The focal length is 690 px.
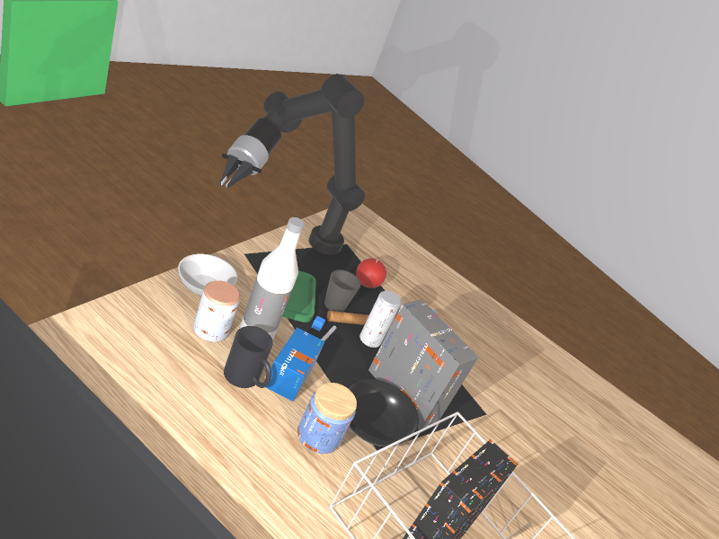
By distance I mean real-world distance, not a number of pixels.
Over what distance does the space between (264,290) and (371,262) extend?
1.372 ft

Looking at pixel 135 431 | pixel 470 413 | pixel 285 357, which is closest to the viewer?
pixel 135 431

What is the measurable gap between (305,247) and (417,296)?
1.047 feet

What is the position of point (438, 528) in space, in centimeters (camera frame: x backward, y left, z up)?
(-108.5, -12.3, -40.7)

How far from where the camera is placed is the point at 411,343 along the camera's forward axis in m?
1.41

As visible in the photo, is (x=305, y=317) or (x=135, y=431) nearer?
(x=135, y=431)

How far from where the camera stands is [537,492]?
4.617 ft

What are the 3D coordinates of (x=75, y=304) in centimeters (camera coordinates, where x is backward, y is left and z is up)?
(-243.7, 99.8, -12.5)

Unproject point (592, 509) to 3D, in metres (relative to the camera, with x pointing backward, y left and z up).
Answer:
(-1.424, -0.480, -0.495)

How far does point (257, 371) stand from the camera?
1.34 meters

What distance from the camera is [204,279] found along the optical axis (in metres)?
1.56

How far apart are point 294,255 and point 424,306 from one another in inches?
11.45

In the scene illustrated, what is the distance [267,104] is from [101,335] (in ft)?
2.22

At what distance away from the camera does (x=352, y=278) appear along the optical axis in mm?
1640

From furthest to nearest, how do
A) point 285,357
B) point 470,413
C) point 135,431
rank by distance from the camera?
point 470,413
point 285,357
point 135,431

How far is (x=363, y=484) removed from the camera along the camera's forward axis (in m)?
1.27

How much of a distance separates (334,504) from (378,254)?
32.64 inches

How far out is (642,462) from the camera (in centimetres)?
159.8

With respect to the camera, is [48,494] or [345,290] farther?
[345,290]

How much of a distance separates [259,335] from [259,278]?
4.49 inches

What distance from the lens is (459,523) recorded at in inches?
41.46

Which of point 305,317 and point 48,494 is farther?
point 305,317

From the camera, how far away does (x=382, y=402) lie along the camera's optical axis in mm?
1433
